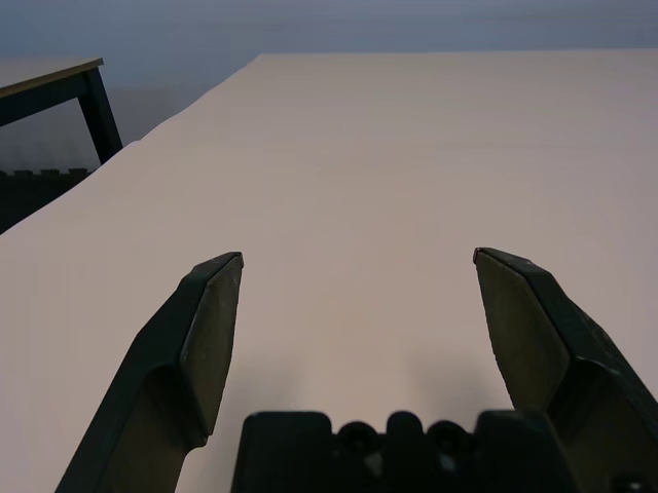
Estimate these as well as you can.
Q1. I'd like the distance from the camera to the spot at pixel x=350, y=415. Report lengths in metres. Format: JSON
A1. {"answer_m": 0.145}

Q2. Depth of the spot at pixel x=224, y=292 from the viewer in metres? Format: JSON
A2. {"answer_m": 0.108}

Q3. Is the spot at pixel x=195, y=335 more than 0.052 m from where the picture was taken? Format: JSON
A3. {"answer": true}

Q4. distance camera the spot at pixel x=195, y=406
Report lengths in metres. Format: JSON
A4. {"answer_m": 0.082}

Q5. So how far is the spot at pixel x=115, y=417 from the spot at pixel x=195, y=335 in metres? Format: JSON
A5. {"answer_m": 0.022}

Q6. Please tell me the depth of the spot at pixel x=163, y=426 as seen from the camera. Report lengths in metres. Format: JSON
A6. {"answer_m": 0.078}

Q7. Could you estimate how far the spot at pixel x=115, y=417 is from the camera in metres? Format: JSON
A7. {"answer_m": 0.066}

